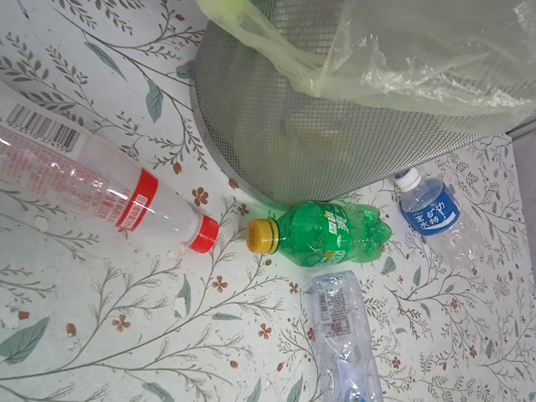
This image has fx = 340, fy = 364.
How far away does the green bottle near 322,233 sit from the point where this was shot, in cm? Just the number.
32.1

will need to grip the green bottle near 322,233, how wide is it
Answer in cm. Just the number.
5.6

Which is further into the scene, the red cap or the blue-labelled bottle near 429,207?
blue-labelled bottle

